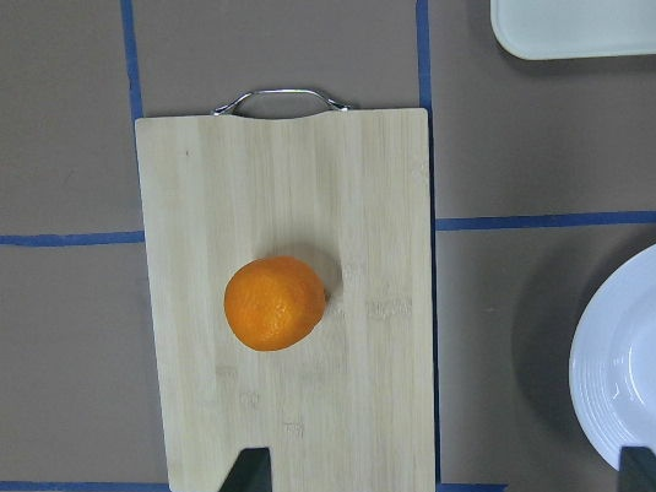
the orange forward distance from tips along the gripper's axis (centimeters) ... 25.9
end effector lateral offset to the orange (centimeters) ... 10.4 left
